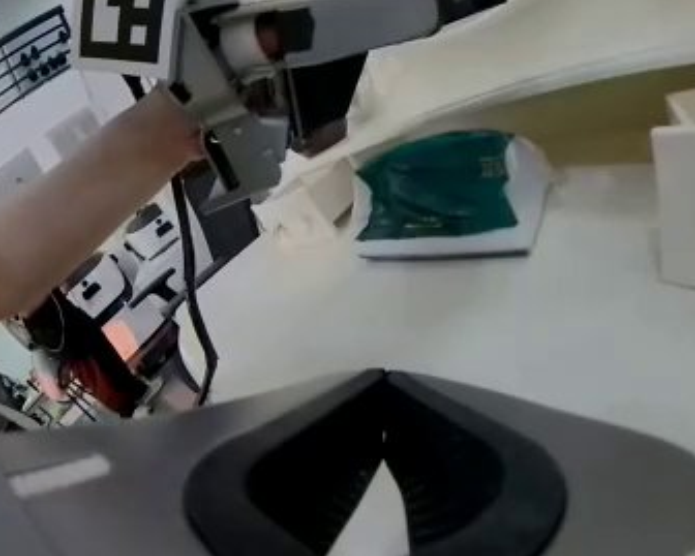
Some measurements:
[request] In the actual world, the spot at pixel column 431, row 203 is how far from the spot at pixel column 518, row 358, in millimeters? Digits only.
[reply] 129
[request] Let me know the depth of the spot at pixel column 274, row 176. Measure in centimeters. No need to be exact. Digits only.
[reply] 18
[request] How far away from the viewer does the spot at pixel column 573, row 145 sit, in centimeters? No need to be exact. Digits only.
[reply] 23
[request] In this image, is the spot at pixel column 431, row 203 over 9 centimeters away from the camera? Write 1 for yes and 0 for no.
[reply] 1
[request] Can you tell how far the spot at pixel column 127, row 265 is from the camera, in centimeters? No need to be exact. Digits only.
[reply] 240
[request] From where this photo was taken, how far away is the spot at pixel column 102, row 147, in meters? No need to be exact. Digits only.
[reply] 0.16
